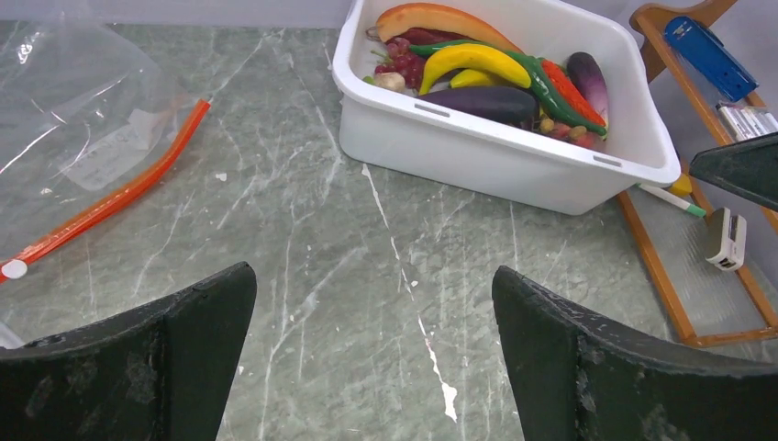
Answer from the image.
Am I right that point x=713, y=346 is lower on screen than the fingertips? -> Yes.
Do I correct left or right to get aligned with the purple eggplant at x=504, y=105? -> I'd say right.
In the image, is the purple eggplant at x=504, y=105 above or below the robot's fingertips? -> In the image, the purple eggplant at x=504, y=105 is above the robot's fingertips.
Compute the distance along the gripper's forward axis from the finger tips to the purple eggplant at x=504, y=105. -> About 14.3 in along the axis.
